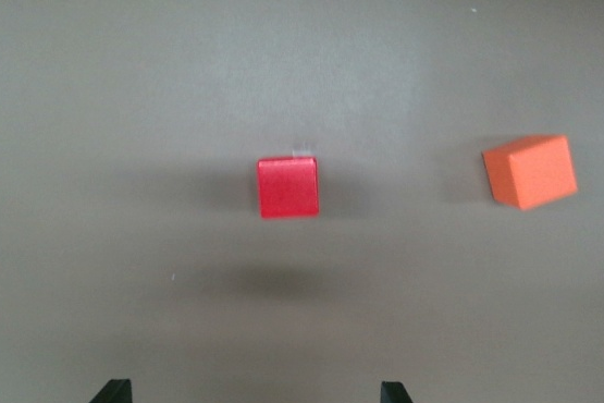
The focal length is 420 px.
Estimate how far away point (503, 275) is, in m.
0.42
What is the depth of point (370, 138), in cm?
39.2
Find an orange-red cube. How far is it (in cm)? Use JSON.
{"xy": [531, 172], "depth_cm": 35.4}
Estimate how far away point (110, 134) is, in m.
0.39
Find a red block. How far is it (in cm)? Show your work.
Position in the image: (286, 180)
Edge pixels: (286, 157), (289, 216)
Apparent size = √((289 - 286)² + (216 - 157)²) = 59 px
True size ≈ 5.0 cm
Distance = focal length · true size / apparent size = 420 · 5.0 / 59 = 35.6 cm
